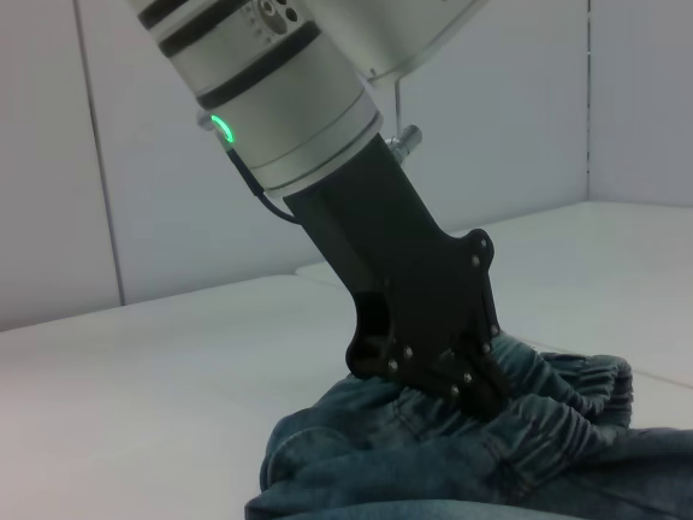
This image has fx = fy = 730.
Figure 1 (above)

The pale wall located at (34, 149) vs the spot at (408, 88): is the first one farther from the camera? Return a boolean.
false
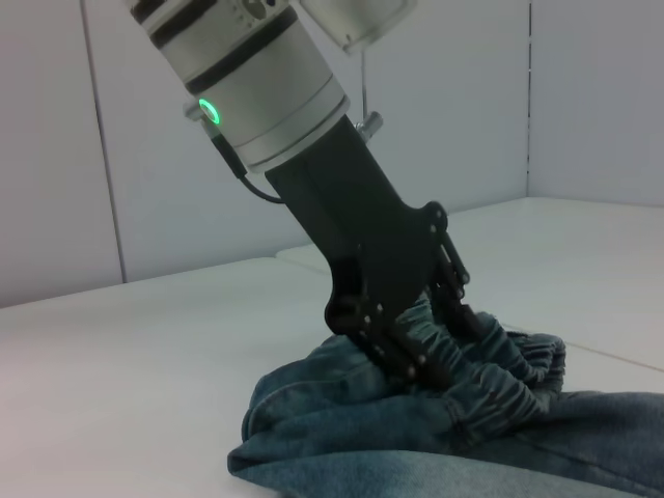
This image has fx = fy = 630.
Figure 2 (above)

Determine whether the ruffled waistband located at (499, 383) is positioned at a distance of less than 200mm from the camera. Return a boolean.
false
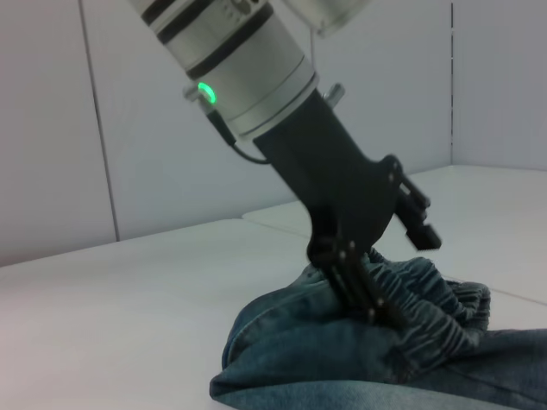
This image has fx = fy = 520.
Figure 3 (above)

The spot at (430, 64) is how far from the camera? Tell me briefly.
Around 1090mm.
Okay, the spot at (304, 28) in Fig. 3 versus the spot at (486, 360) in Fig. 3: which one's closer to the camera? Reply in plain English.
The spot at (486, 360) in Fig. 3, by the look of it.
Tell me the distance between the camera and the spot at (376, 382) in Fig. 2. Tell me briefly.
About 352mm from the camera.
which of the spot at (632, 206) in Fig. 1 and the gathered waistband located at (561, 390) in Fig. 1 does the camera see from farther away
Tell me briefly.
I'd go with the spot at (632, 206) in Fig. 1.
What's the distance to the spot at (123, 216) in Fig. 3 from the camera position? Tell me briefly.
I'd estimate 792mm.
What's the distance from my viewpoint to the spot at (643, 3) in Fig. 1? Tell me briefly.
The depth is 1065mm.
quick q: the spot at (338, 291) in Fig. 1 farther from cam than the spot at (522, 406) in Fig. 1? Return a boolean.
true
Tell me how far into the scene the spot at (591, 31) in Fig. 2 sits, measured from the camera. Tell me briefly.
1055mm from the camera.
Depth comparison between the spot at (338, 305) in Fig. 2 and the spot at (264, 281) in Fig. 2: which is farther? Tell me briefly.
It's the spot at (264, 281) in Fig. 2.
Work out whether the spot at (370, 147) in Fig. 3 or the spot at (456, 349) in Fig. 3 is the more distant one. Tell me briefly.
Farther: the spot at (370, 147) in Fig. 3
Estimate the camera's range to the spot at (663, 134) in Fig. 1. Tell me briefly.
Its depth is about 1094mm.
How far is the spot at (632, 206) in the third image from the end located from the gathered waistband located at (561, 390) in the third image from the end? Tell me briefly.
Close to 859mm.
